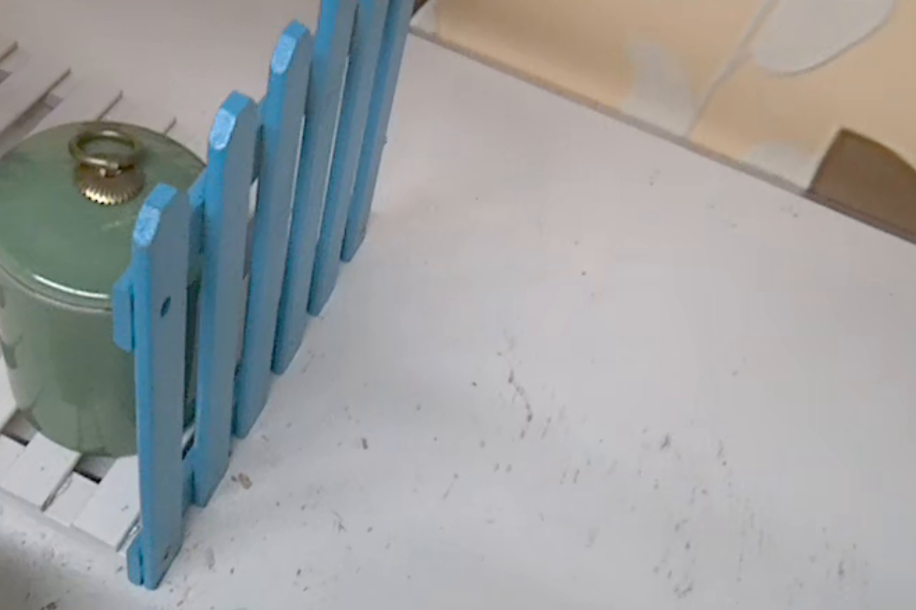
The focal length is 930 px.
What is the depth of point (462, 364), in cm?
43.9
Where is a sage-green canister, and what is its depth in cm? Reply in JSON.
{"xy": [68, 189], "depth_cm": 30.0}
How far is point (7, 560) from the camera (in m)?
0.347
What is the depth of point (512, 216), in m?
0.502
